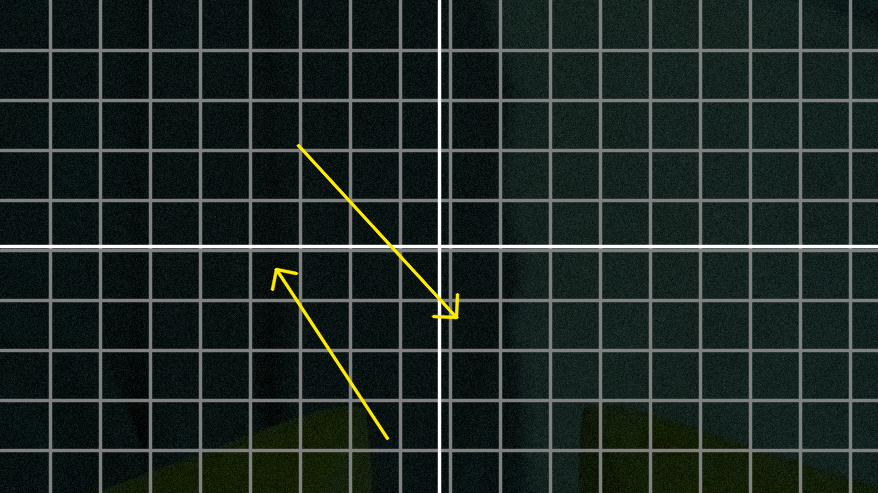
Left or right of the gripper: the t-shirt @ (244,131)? left
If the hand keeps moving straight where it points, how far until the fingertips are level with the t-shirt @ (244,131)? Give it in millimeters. approximately 237 mm
